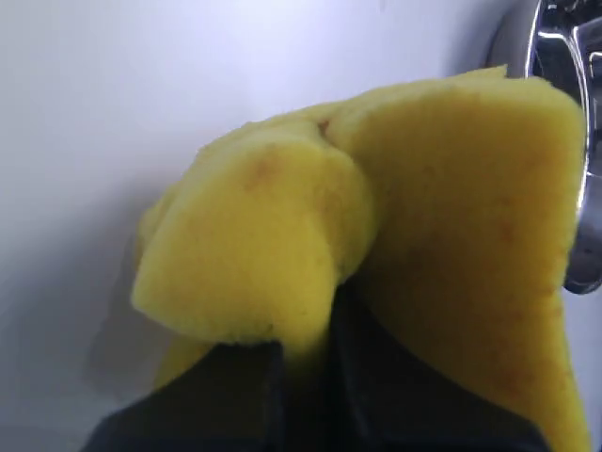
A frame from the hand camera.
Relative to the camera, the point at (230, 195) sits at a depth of 9.0cm.
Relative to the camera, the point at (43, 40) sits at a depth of 13.6cm.
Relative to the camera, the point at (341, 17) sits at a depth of 21.6cm.
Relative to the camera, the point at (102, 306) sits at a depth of 14.6cm.
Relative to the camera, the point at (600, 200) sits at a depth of 42.4cm.
